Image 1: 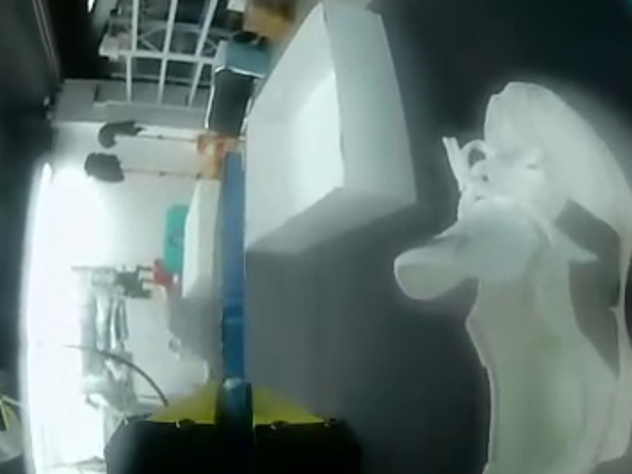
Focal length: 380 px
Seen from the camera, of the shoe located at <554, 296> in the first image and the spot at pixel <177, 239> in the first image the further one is the spot at pixel <177, 239> in the first image.
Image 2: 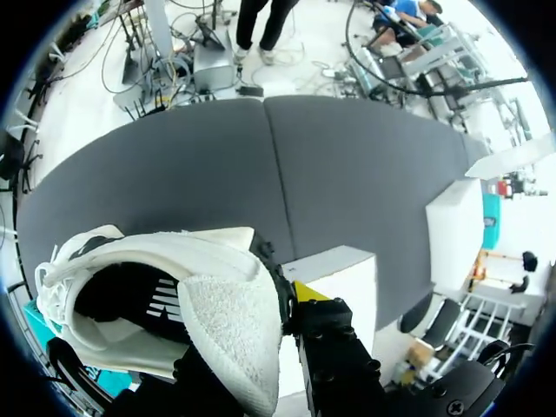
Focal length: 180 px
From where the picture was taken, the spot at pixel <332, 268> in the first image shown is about 2.0 ft away.
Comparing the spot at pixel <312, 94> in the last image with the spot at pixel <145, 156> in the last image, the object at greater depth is the spot at pixel <312, 94> in the last image.
